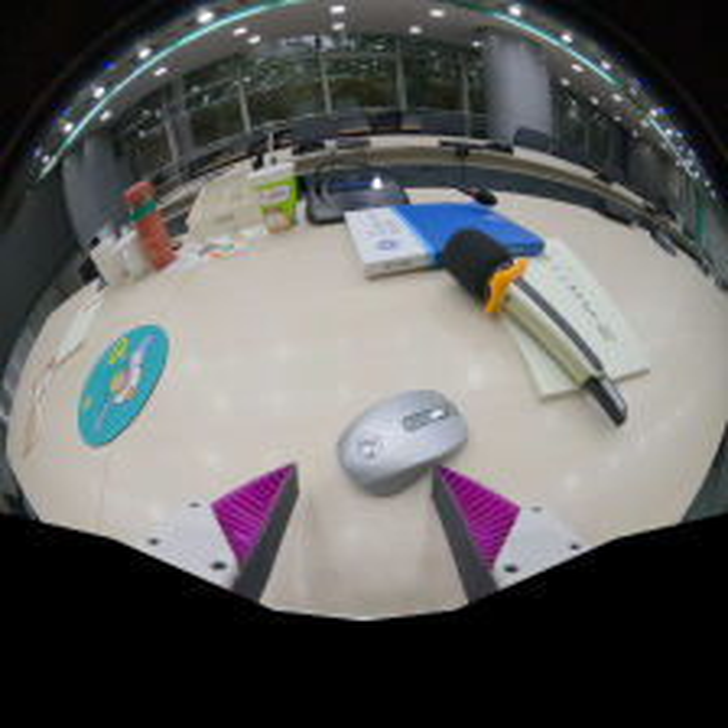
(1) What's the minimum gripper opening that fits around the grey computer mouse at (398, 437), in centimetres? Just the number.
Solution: 5.8
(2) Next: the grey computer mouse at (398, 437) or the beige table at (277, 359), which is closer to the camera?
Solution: grey computer mouse
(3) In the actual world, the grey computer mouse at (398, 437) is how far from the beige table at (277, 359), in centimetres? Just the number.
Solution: 15.9
